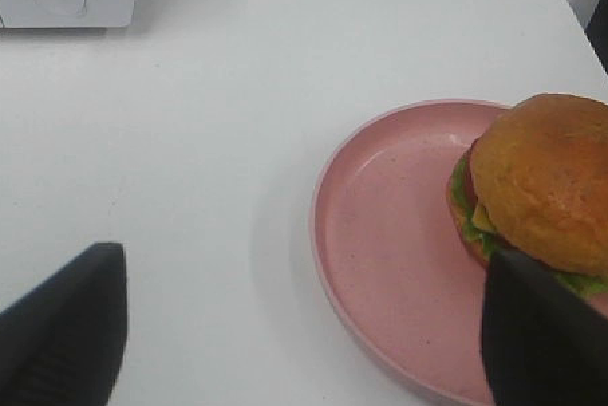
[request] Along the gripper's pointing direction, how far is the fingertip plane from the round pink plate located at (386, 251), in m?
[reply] 0.248 m
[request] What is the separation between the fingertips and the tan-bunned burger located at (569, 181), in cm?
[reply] 24.4 cm
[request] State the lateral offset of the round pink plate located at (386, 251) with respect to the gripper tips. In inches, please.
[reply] 1.9 in to the right
